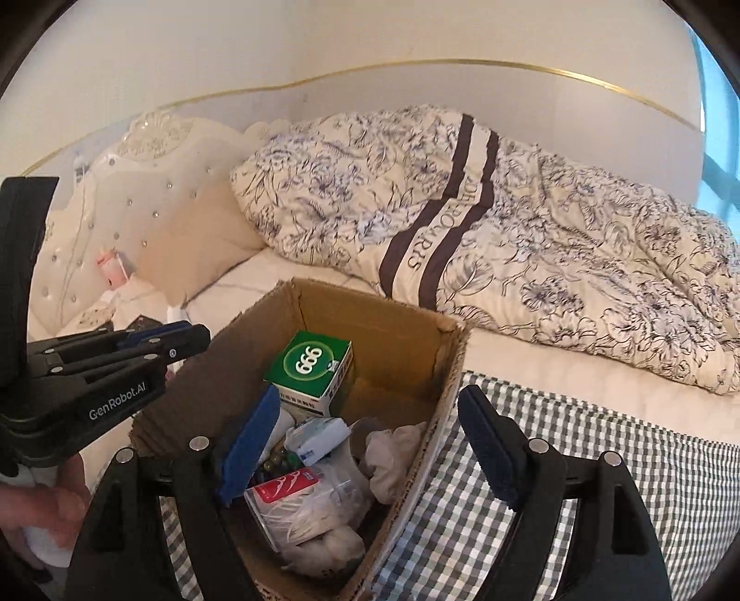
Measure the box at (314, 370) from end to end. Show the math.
True size ≈ 8.4 cm
Opposite edges: (277, 356), (342, 382)
Size in pixels = √((342 − 277)² + (382 − 356)²) = 70 px
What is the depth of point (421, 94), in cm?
94.1
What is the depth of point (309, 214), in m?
0.680
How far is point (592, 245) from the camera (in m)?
0.498
